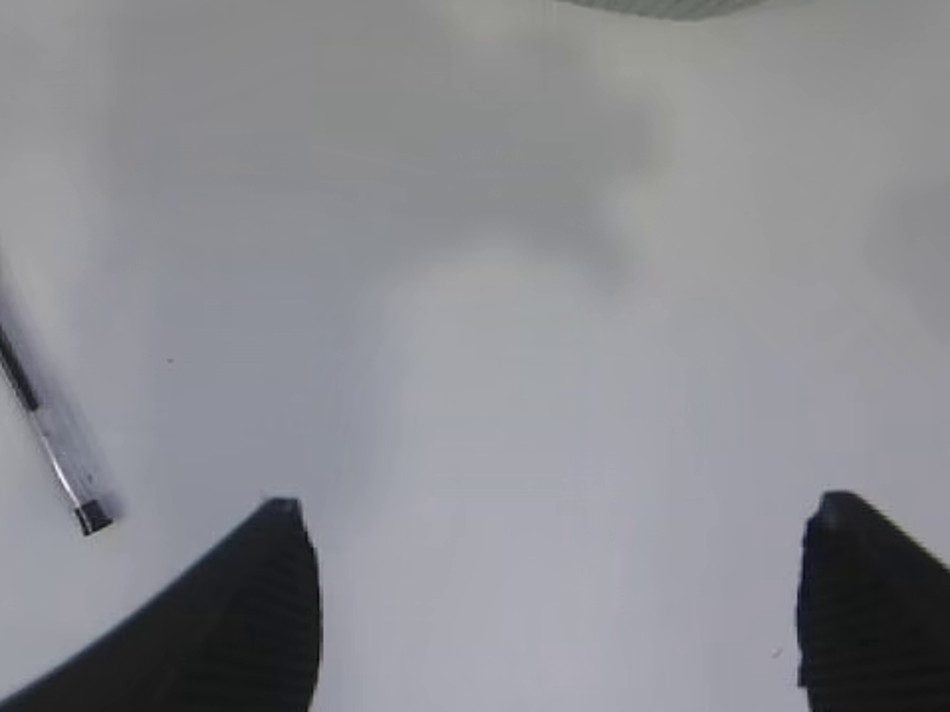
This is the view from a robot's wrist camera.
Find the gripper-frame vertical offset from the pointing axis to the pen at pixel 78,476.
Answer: Go 8.8 cm down.
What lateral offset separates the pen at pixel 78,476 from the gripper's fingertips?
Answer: Close to 13.8 cm left.
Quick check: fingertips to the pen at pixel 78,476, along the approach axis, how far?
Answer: The pen at pixel 78,476: 14.8 cm.
